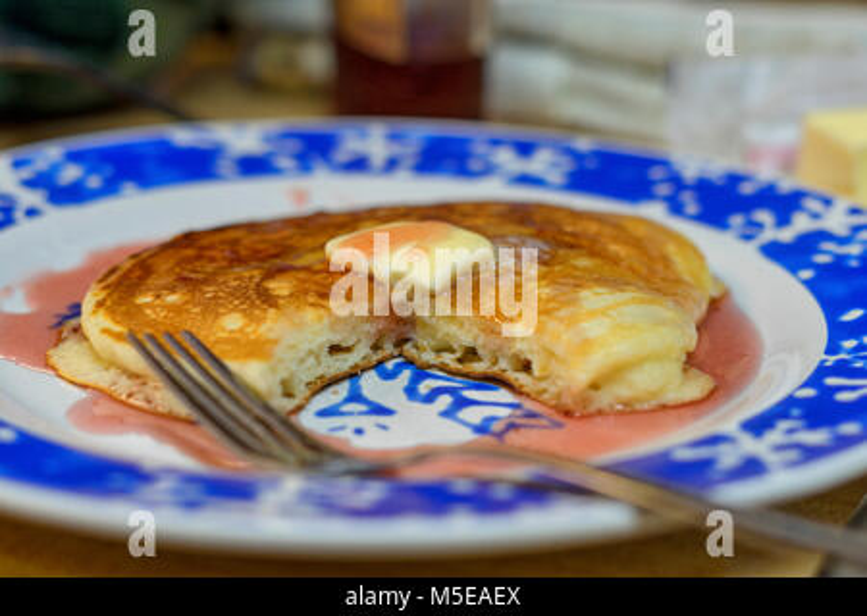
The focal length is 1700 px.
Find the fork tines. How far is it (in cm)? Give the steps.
Location: (226, 401)
Opposite edges: (130, 332), (309, 462)
Size in pixels = √((309 − 130)² + (462 − 332)²) = 221 px
Physical size ≈ 4.6 cm
Depth = focal length × physical size ÷ size in pixels = 1700 × 4.6 ÷ 221 = 35.4 cm
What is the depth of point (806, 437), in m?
0.340
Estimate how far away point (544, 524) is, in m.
0.304
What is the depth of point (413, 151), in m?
0.528
